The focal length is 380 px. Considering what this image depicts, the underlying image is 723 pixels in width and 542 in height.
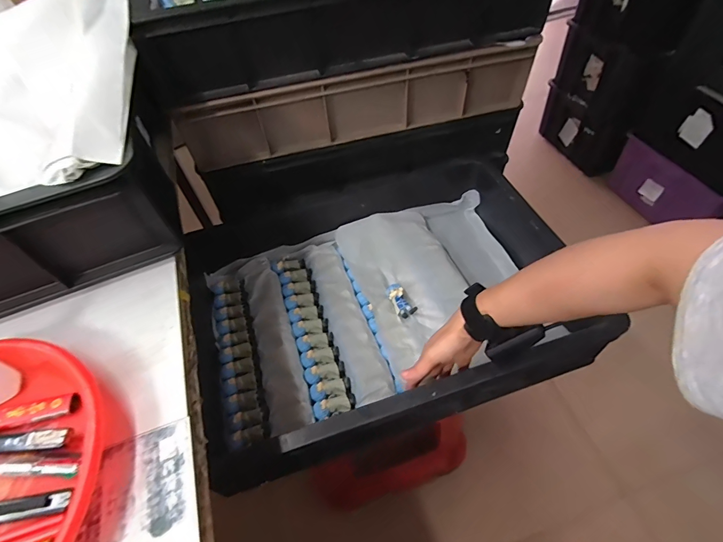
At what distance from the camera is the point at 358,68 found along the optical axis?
0.56 metres

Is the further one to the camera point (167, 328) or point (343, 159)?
point (343, 159)

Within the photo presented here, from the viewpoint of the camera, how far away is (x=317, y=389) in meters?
0.57

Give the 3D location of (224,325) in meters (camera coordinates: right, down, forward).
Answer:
(-0.234, 0.092, 0.650)

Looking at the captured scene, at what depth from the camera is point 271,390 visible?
0.57 meters

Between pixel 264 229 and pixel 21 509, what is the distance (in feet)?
1.65

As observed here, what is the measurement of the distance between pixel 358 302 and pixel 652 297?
42.6 centimetres

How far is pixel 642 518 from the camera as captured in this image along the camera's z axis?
850mm

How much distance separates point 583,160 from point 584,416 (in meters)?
1.05

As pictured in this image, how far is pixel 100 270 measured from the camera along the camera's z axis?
420 mm

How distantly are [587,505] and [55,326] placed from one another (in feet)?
3.80

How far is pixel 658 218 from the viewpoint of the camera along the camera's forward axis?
1.31 meters

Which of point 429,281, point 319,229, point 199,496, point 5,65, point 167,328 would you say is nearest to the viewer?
point 199,496

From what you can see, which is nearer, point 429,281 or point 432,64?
point 432,64

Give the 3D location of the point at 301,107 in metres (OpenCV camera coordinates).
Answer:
(-0.091, -0.249, 0.582)

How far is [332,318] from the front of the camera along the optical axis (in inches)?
25.15

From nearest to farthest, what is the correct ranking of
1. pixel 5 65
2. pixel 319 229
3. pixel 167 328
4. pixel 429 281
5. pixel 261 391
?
pixel 167 328 → pixel 5 65 → pixel 261 391 → pixel 429 281 → pixel 319 229

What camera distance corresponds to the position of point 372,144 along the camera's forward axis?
26.80 inches

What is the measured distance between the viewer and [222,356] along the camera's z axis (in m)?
0.61

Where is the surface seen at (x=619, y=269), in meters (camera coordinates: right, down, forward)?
(0.206, -0.001, 0.305)

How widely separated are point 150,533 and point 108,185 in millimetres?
285

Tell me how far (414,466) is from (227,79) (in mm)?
792

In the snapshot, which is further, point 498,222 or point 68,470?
point 498,222
